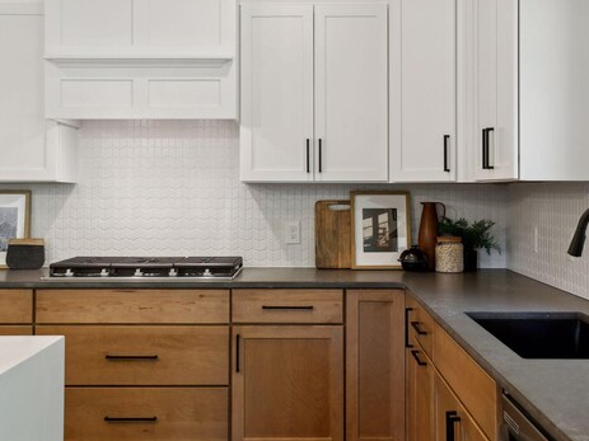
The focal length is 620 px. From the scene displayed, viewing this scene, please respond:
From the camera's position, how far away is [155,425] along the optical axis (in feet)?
9.54

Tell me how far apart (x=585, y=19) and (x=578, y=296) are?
105 cm

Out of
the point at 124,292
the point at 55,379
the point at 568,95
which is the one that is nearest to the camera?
the point at 55,379

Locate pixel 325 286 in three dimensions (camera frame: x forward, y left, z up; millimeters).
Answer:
(2886, -141, -305)

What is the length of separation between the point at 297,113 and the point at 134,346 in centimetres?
137

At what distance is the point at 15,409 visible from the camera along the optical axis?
4.64 feet

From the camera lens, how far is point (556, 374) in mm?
1387

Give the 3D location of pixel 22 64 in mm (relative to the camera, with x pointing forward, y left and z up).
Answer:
(3181, 1393, 801)

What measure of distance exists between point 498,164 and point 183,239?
177 centimetres

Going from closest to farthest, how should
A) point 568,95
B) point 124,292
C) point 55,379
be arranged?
point 55,379 → point 568,95 → point 124,292

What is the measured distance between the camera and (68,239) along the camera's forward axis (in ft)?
11.5

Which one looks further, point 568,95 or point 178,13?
point 178,13

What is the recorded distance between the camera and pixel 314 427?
2.91 m

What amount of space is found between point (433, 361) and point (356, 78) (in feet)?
5.00

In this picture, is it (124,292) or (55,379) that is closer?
(55,379)

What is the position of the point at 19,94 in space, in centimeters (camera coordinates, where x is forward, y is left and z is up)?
(319, 141, 65)

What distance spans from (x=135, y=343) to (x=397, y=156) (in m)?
1.53

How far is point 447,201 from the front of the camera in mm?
3440

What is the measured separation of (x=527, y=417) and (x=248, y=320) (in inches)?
69.2

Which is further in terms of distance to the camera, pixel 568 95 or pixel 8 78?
pixel 8 78

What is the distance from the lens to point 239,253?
3.46m

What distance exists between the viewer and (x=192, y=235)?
11.4 ft

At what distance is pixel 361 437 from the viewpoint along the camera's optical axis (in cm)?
291
